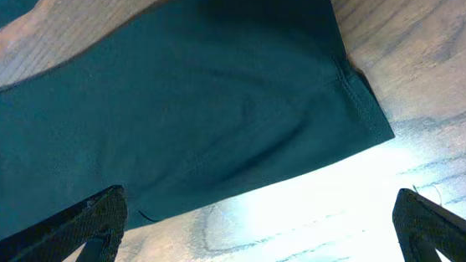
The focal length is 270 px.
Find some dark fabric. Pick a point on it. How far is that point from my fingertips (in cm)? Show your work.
Where the fingertips would meet: at (258, 209), depth: about 9.5 cm
Dark fabric: at (214, 102), depth: about 18.6 cm
Ahead = object depth - fingertip depth = 18.6 - 9.5 = 9.1 cm
Right of the fingertips: about -3.0 cm
Down from the fingertips: about -4.0 cm
Total distance = sqrt(ahead^2 + right^2 + down^2) = sqrt(9.1^2 + (-3.0)^2 + (-4.0)^2) = 10.4 cm
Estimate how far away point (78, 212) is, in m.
0.072
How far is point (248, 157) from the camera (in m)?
0.193
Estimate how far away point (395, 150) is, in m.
0.173
